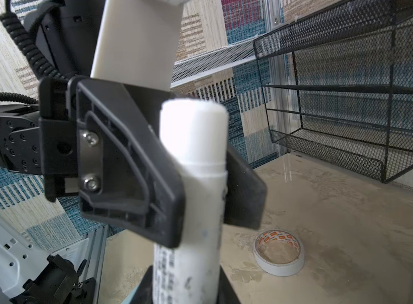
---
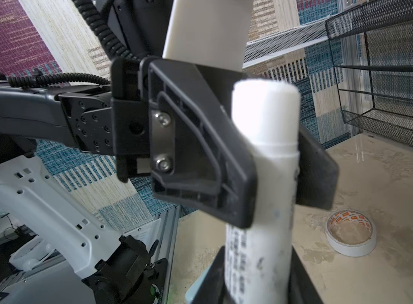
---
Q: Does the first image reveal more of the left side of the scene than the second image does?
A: no
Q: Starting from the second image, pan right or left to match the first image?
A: right
